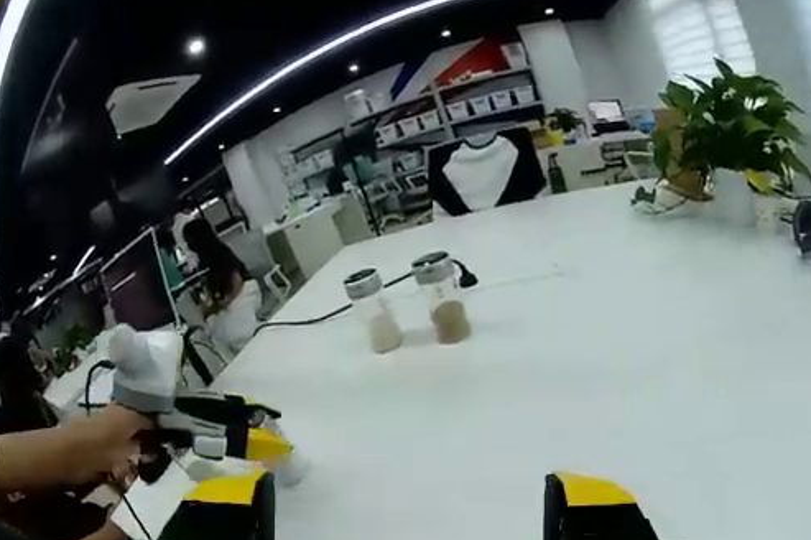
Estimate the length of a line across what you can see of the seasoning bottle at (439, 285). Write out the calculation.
True size ≈ 13.1 cm
Edge pixels: (428, 254), (459, 341)
Size in pixels = √((459 - 428)² + (341 - 254)²) = 92 px
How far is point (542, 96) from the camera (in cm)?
374.0
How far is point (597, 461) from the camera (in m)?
0.251
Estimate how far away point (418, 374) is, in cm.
45.9
